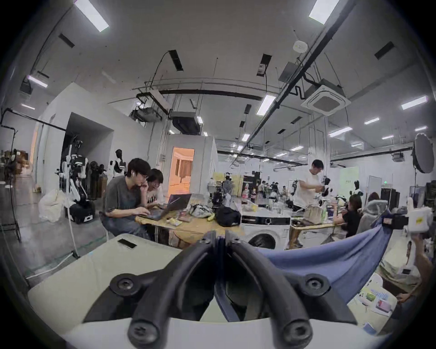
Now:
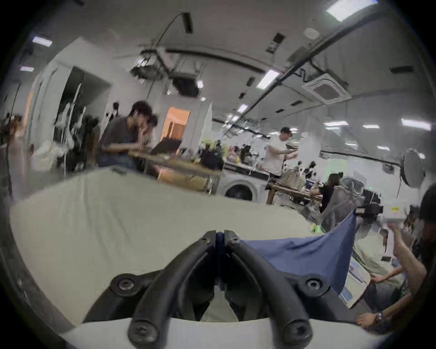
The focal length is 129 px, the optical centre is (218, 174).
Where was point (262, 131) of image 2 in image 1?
[268, 154]
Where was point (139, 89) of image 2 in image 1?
[141, 132]
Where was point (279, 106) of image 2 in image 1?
[280, 126]
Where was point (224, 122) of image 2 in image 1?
[229, 152]
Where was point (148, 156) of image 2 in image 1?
[157, 222]
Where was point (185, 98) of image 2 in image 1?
[188, 136]
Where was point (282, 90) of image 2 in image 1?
[281, 111]
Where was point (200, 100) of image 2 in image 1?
[203, 136]
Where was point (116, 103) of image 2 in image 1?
[119, 151]
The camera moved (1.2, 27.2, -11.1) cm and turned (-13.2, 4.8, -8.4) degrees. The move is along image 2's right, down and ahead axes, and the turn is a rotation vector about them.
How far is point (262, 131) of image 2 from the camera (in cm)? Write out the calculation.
Match in image 1: (268, 154)
Lens distortion: small
With the camera's turn undone = (268, 154) rotated by (13.2, -4.8, 8.4) degrees = (263, 130)
Shift in x = 263 - 262 = 1 px, too small to triangulate
Depth ≈ 868.1 cm
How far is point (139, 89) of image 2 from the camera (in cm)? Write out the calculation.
Match in image 1: (141, 132)
Lens distortion: too large to triangulate
Depth ≈ 415.5 cm
